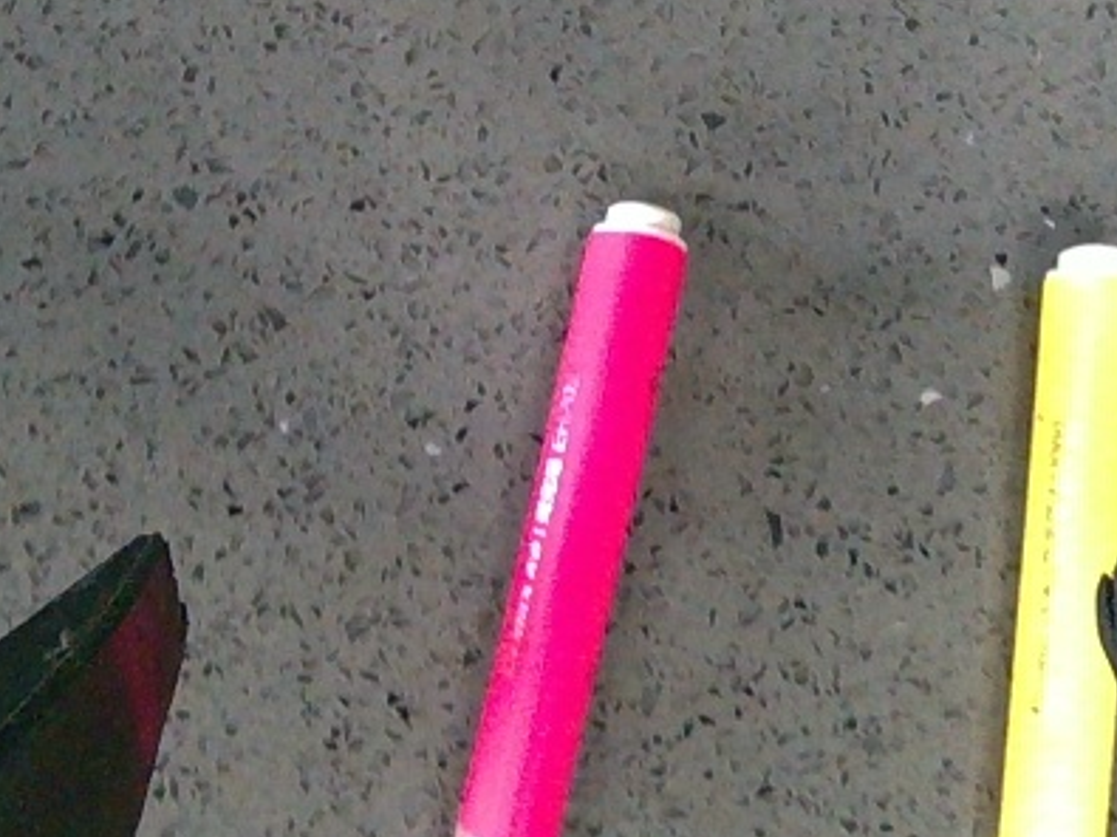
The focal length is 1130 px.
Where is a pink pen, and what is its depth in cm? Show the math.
Pixel: (583, 547)
Endpoints: (510, 589), (609, 611)
Apparent size = √((609 − 510)² + (611 − 589)²) = 101 px
Real size ≈ 1.5 cm
Depth = focal length × real size ÷ apparent size = 1130 × 1.5 ÷ 101 = 16.8 cm
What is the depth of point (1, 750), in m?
0.072
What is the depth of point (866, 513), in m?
0.174
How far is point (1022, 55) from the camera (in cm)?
18.4
